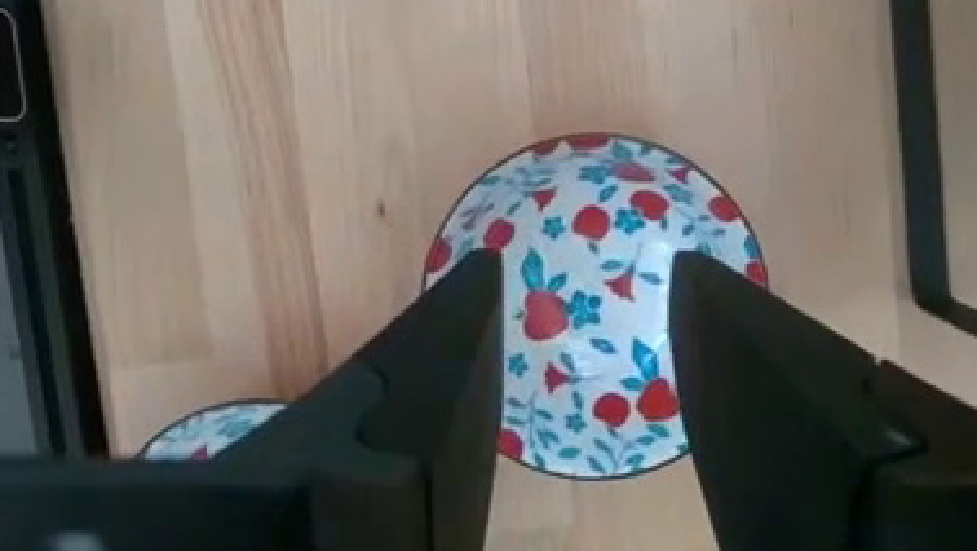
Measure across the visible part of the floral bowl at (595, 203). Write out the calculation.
True span: about 11.9 cm
Opposite edges: (508, 453), (655, 145)
Span in pixels = sqrt((655 - 508)^2 + (453 - 145)^2) = 341 px
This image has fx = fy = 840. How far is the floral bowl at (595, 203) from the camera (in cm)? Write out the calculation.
Depth = focal length * true span / span in pixels = 840 * 11.9 / 341 = 29.3 cm
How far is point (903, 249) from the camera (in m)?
0.344
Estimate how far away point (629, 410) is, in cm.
31.5
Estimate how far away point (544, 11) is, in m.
0.334
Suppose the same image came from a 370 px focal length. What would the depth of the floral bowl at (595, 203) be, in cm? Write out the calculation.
Depth = focal length * true span / span in pixels = 370 * 11.9 / 341 = 12.9 cm
